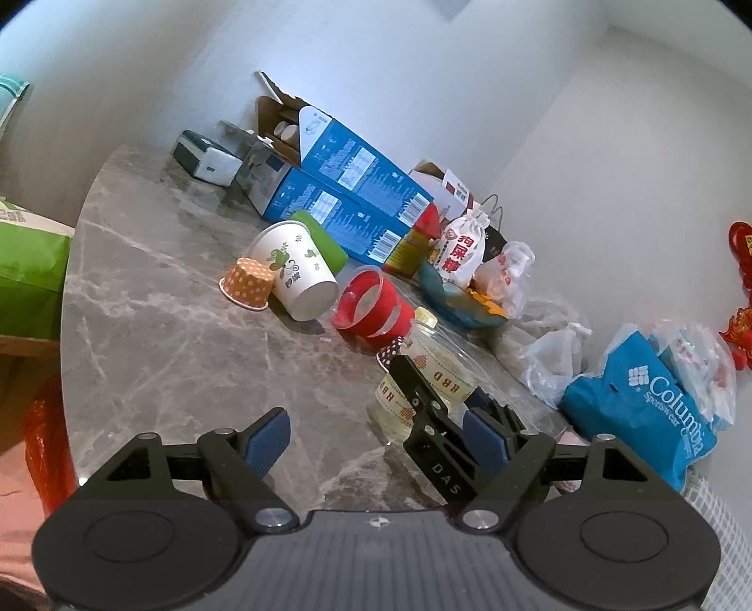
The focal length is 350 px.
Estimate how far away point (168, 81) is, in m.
0.46
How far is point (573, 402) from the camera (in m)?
0.68
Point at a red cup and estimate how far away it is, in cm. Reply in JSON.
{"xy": [366, 302], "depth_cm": 36.5}
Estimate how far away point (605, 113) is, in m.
0.93
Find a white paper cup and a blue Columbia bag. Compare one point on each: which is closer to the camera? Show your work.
White paper cup: at (306, 289), depth ≈ 29.4 cm
Blue Columbia bag: at (638, 403), depth ≈ 58.1 cm
Comparison: 29.4 < 58.1
Closer to the camera: white paper cup
